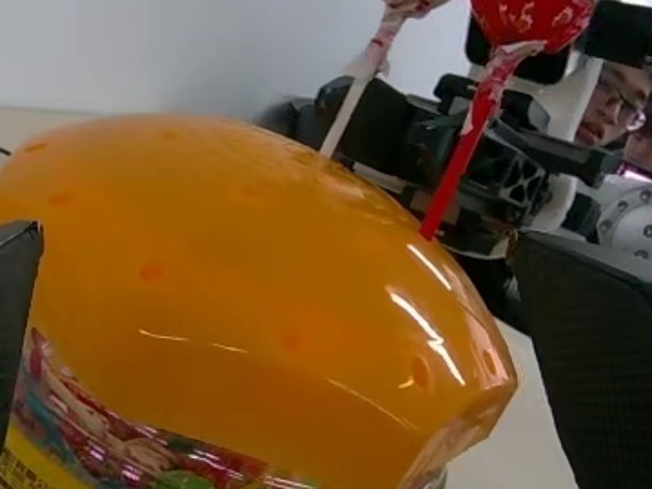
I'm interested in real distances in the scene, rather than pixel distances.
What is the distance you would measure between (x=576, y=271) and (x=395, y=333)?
4.8 cm

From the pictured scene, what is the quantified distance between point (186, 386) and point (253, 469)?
0.064 feet

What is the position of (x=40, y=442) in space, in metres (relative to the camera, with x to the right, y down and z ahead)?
(-0.052, 0.036, 0.126)

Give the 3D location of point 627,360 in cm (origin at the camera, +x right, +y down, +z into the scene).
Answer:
(3.1, 1.2, 7.9)

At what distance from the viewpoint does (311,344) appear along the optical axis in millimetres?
122

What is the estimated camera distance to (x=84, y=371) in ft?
0.391

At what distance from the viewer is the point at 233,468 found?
12.3cm

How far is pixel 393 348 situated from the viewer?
0.131m

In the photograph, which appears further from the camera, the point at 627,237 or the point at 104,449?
the point at 627,237

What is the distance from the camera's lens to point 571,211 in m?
0.307

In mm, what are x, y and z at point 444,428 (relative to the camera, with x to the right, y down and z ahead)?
(21, 33, 133)

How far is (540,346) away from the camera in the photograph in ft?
0.331

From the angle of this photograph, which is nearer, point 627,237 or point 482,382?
point 482,382

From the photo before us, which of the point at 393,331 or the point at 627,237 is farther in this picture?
the point at 627,237

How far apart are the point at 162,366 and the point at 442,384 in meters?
0.051

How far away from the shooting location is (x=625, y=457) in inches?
3.12

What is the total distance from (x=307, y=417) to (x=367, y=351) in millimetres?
16

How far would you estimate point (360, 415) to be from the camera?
0.123m

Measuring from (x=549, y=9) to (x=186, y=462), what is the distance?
0.114 m

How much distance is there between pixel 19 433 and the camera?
128 millimetres

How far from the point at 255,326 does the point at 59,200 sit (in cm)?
4.6
